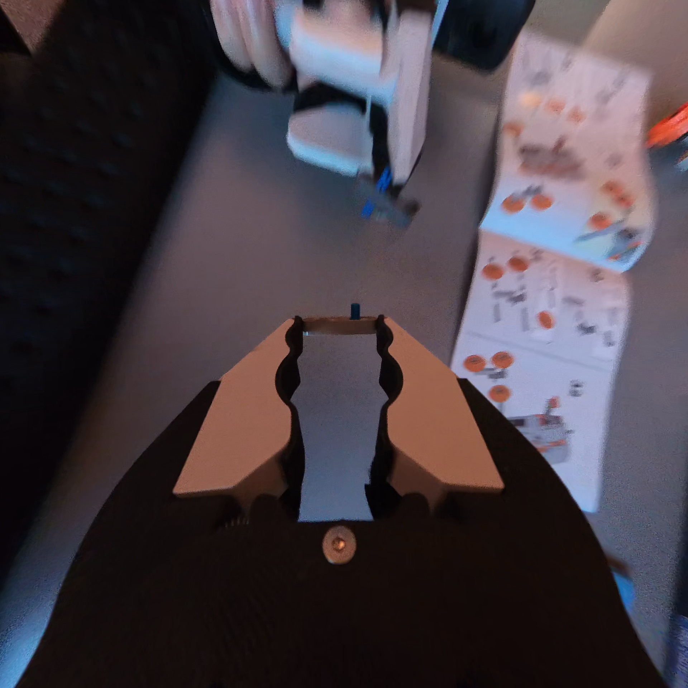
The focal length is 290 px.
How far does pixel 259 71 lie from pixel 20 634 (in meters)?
0.343

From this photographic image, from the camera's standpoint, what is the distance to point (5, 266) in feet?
0.526

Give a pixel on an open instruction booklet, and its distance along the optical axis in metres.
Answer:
[551,297], 0.213 metres

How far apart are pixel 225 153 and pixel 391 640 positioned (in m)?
0.256

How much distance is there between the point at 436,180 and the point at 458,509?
231 millimetres

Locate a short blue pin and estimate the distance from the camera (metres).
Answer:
(354, 310), 0.152 metres

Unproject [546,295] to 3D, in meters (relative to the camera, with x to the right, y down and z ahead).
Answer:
(0.150, -0.036, 0.213)

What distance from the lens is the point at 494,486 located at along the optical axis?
63mm

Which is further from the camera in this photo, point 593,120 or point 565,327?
point 593,120

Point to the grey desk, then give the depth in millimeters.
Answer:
[242, 260], 197 millimeters

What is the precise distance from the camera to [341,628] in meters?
0.041

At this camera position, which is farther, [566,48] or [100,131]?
[566,48]

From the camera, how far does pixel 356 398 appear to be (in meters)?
0.196

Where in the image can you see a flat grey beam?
(338, 327)

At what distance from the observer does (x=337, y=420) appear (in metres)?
0.193

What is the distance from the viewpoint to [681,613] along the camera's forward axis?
0.198 metres

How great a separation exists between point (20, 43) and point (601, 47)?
18.20 inches

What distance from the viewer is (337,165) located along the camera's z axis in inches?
6.26

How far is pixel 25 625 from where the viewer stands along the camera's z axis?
0.162 m

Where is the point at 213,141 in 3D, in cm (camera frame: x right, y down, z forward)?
(-9.2, -14.3, 20.3)

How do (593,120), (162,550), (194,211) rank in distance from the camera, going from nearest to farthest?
(162,550) < (194,211) < (593,120)
